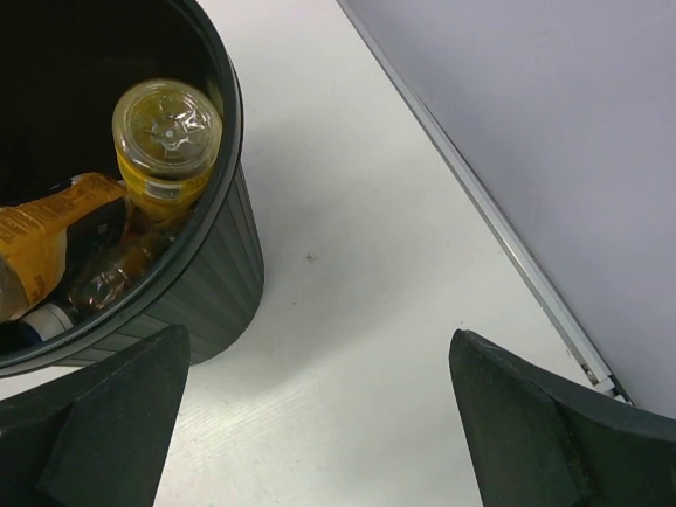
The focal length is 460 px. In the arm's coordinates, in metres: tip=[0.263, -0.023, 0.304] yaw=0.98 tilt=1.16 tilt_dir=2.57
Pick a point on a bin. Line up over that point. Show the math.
Bin: at (207, 286)
Spot straight below the gripper: (331, 388)
Error right in the picture ≈ -0.069 m
Error up in the picture ≈ 0.048 m
Picture right, in the arm's axes = (cos(yaw), sin(yaw)) = (cos(0.98), sin(0.98)) = (0.557, 0.830)
Picture up, in the arm's axes = (-sin(yaw), cos(yaw)) = (-0.830, 0.557)
Move = error right · picture right + error up · picture up = -0.069 · (0.557, 0.830) + 0.048 · (-0.830, 0.557) = (-0.078, -0.031) m
Goal = tip + move = (0.263, -0.023) + (-0.078, -0.031) = (0.185, -0.054) m
Length of the move = √((-0.078)² + (-0.031)²) = 0.084 m
Lined up already (within 0.02 m)? 0.084 ≥ 0.02, so no
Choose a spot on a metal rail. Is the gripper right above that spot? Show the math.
Metal rail: at (505, 234)
Spot straight below the gripper: (331, 388)
Error right in the picture ≈ 0.184 m
Error up in the picture ≈ 0.160 m
Picture right, in the arm's axes = (cos(yaw), sin(yaw)) = (cos(0.98), sin(0.98)) = (0.557, 0.830)
Picture up, in the arm's axes = (-sin(yaw), cos(yaw)) = (-0.830, 0.557)
Move = error right · picture right + error up · picture up = 0.184 · (0.557, 0.830) + 0.160 · (-0.830, 0.557) = (-0.030, 0.242) m
Goal = tip + move = (0.263, -0.023) + (-0.030, 0.242) = (0.233, 0.219) m
Length of the move = √((-0.030)² + 0.242²) = 0.244 m
Lined up (within 0.02 m)? 0.244 ≥ 0.02, so no
